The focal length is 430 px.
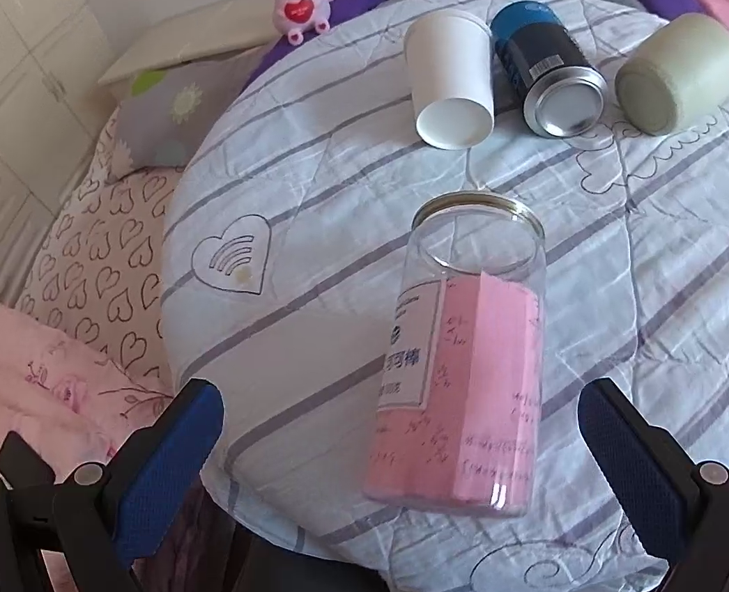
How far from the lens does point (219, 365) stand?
24.5cm

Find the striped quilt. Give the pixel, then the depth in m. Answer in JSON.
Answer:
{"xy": [686, 254], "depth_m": 0.198}

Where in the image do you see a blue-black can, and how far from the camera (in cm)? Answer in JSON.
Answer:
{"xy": [546, 69], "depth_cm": 22.7}

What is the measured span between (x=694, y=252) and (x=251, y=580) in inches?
18.43

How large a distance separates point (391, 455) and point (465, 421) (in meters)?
0.029

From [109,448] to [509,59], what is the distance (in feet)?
2.194

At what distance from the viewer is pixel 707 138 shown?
0.233 metres

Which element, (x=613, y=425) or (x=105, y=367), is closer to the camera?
(x=613, y=425)

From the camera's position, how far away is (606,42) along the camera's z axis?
0.308 m

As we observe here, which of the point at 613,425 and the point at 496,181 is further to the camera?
the point at 496,181

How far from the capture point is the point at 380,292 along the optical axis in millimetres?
242

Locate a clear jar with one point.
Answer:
(463, 358)

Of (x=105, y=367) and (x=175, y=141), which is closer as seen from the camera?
(x=105, y=367)

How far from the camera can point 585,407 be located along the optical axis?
0.334ft

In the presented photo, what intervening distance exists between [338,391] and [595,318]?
139 mm

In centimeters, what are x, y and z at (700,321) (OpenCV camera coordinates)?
(17.8, 1.8, 17.8)

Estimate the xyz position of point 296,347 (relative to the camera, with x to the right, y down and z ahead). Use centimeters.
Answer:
(-3.8, 2.9, 23.7)

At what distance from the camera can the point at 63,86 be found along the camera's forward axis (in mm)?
1370

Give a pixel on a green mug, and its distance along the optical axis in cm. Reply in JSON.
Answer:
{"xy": [678, 73], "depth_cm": 20.2}

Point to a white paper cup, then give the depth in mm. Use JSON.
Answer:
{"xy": [450, 79], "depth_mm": 247}

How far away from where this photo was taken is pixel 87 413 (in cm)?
55.8

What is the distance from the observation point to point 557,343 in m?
0.201
